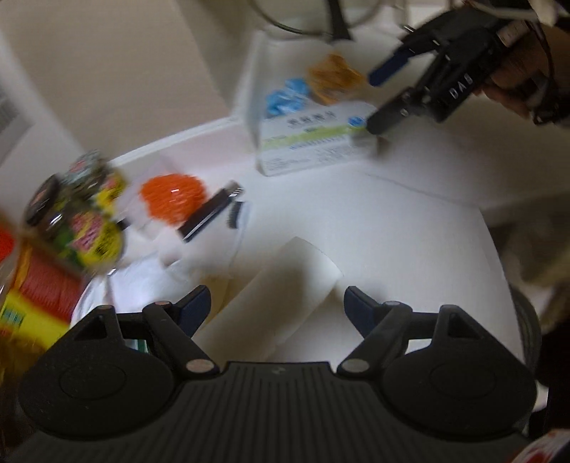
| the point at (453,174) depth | 21.2 cm |
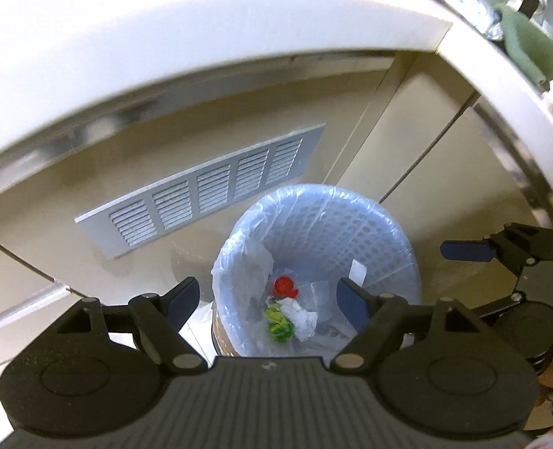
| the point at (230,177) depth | 23.8 cm |
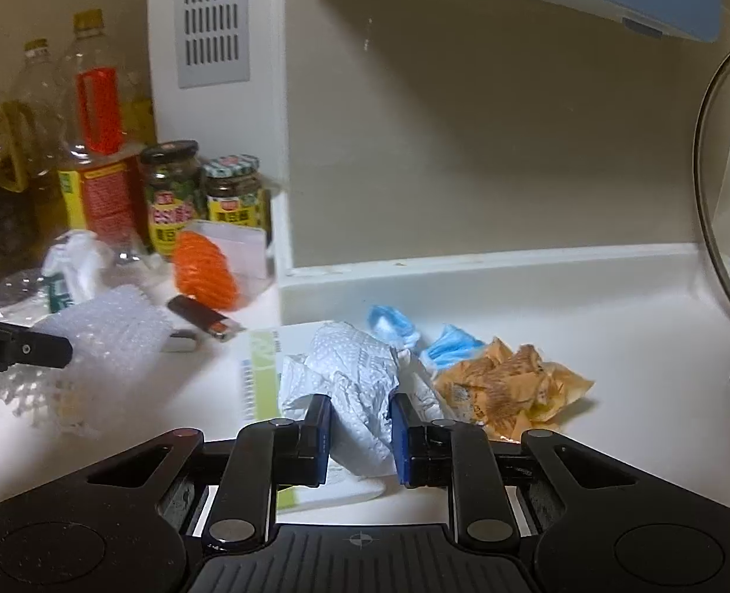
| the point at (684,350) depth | 32.2 cm |
